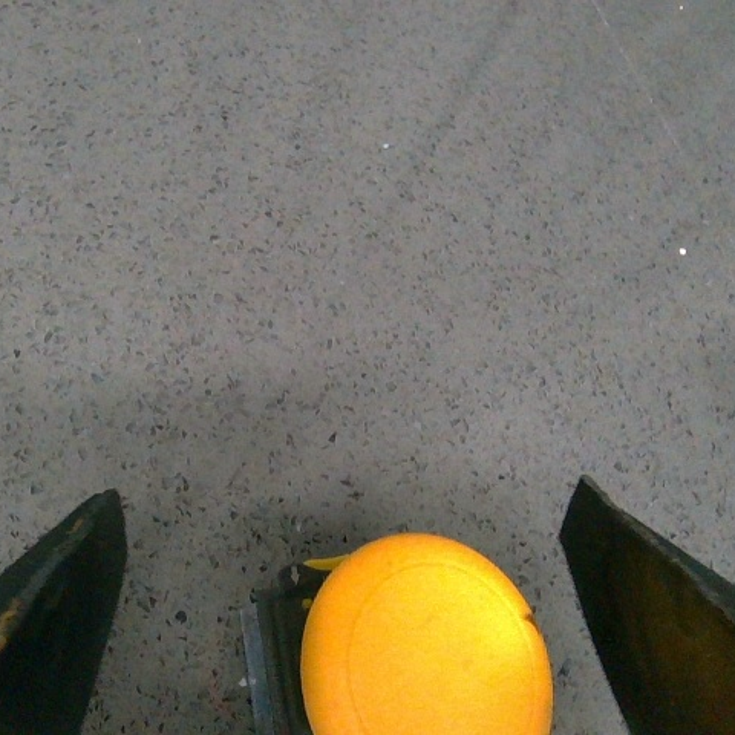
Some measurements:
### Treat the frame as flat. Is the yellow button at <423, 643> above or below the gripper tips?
Below.

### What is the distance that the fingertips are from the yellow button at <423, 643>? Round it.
Approx. 1 in.

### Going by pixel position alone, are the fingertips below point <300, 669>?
No.

